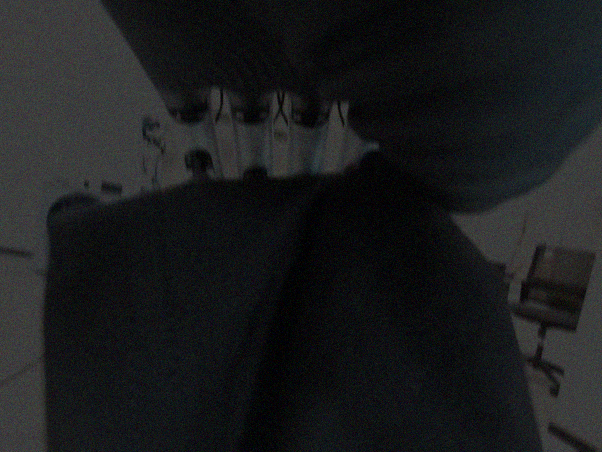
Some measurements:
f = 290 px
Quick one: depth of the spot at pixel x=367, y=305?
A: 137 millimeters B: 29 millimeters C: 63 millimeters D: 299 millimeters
C
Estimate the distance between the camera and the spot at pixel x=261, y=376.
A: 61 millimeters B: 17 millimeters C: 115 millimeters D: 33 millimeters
A
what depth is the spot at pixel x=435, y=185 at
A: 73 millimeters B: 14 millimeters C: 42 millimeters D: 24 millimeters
A
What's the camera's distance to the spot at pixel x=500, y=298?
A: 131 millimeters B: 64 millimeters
B
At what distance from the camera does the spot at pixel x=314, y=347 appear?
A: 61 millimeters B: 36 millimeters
A
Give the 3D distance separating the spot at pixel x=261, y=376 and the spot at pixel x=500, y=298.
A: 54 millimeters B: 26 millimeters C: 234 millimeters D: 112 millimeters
A
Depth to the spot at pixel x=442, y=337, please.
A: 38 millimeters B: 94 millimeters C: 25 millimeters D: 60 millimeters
D
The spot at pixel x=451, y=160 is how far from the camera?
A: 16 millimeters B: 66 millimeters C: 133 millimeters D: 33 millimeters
B
